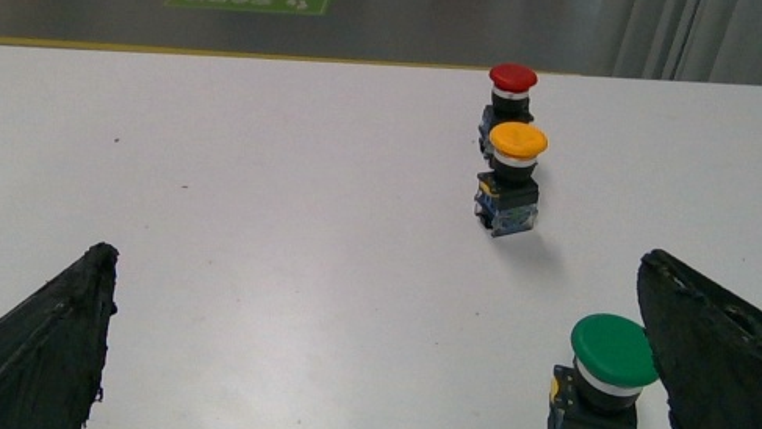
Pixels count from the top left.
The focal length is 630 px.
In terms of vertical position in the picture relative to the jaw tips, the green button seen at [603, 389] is further down.
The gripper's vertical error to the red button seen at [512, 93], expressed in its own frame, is 151 millimeters down.
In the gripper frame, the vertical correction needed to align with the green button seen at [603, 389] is 141 millimeters down.
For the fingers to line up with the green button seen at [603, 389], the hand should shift 105 millimeters right.
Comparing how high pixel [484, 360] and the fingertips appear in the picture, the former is lower.
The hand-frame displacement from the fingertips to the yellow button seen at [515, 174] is 123 millimeters right, 163 millimeters down and 263 millimeters forward.
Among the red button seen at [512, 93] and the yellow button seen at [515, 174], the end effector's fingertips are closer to the yellow button.
